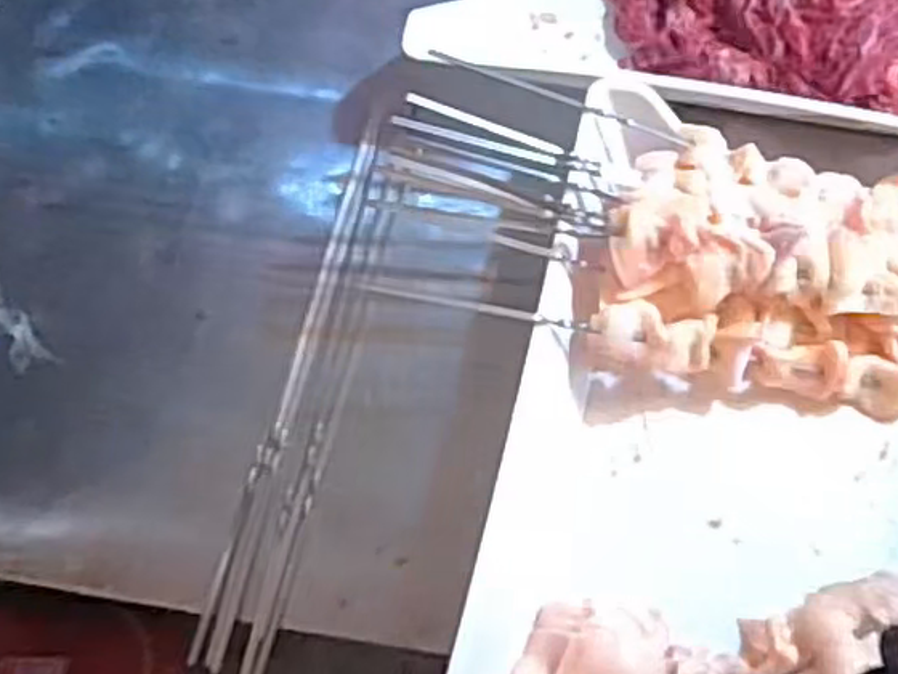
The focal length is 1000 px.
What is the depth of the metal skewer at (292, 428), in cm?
55.2
